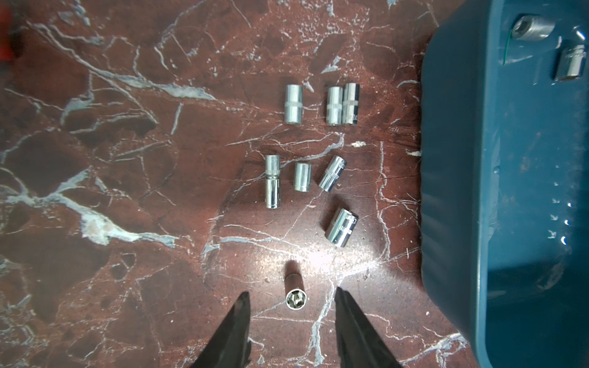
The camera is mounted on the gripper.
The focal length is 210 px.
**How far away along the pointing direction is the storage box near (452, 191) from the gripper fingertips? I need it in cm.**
4.7 centimeters

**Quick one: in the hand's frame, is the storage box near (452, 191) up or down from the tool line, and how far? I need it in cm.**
up 2.8 centimeters

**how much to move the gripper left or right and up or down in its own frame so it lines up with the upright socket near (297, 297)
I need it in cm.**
right 0.2 centimeters; down 5.2 centimeters

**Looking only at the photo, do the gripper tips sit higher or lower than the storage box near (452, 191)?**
lower

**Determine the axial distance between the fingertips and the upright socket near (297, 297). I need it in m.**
0.038 meters

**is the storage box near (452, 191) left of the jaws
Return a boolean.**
false

